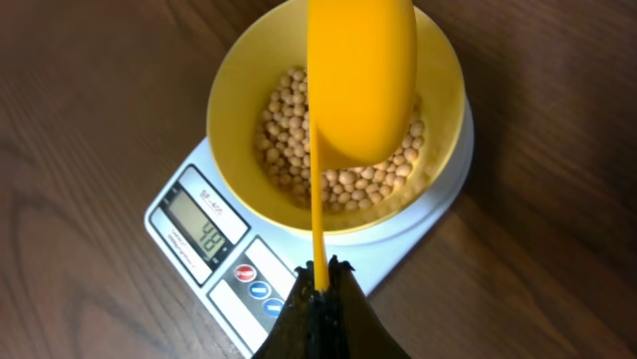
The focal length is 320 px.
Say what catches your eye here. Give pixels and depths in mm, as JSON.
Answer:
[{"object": "pale yellow bowl", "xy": [234, 120], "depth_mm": 172}, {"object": "bright yellow scoop", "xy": [360, 70], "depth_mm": 92}]

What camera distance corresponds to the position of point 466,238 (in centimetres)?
19.7

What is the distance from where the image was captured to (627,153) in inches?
7.38

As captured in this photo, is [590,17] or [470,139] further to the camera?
[590,17]

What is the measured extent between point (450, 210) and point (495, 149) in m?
0.049

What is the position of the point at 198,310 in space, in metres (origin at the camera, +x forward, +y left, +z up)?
(0.229, 0.083, -0.095)

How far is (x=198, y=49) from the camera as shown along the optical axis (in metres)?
0.277

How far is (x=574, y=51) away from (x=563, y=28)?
18 mm

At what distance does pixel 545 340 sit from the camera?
0.584 feet

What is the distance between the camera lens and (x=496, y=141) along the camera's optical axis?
8.07 inches

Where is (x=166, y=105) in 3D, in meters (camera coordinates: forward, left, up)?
(0.273, 0.126, 0.061)

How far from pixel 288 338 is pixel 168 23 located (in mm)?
312

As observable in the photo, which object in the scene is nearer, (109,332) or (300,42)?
(300,42)

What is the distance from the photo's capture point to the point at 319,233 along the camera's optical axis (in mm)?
83

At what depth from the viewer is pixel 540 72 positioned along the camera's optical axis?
0.680 ft

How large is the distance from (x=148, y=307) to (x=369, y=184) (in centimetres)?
19.0

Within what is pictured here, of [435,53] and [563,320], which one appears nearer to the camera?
[435,53]

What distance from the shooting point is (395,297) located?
0.657 ft
